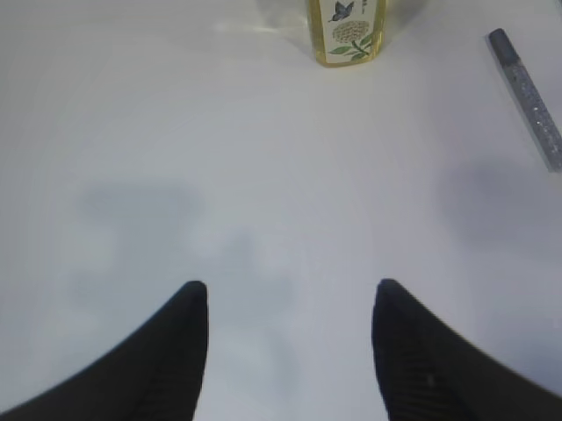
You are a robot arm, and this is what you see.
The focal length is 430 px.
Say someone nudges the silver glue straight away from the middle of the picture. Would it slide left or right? right
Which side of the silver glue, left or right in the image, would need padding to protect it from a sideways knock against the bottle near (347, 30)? left
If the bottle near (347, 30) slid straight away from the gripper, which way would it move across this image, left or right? right
